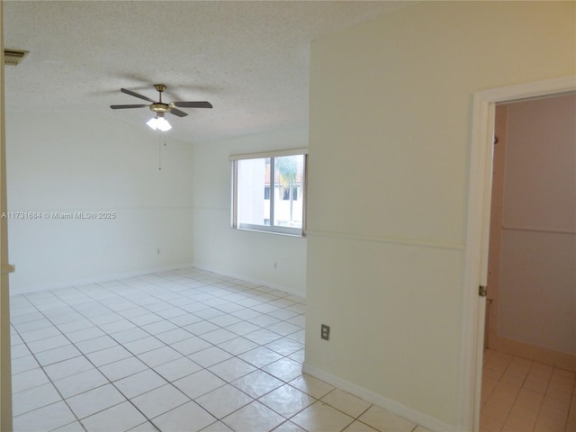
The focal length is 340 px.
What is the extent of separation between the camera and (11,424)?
160cm

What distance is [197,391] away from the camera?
241 cm

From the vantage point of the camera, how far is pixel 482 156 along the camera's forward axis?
1.83 m

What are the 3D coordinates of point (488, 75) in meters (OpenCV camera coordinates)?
(1.07, -0.75, 1.80)

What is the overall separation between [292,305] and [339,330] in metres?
1.92

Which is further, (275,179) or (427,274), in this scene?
(275,179)

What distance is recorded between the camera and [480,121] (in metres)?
1.82

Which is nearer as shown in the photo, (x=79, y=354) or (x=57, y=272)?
(x=79, y=354)

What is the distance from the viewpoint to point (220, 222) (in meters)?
5.91

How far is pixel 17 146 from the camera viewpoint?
452 cm

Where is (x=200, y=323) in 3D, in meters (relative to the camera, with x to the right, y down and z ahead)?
(-0.96, 1.18, 3.69)

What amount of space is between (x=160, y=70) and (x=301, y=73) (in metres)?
1.30

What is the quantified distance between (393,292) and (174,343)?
215 centimetres

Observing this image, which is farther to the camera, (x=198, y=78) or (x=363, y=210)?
(x=198, y=78)

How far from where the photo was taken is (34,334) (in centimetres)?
334

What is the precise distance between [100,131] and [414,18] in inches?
193

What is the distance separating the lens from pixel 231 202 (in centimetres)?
562

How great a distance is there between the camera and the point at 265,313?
401cm

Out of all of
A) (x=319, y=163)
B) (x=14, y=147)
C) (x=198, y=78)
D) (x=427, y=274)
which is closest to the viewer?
(x=427, y=274)

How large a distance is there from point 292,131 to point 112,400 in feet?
12.0

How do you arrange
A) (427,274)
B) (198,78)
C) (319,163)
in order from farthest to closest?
(198,78) > (319,163) > (427,274)

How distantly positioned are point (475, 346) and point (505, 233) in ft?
5.16

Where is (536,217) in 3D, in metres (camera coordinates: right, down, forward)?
(2.13, 0.01, 2.88)
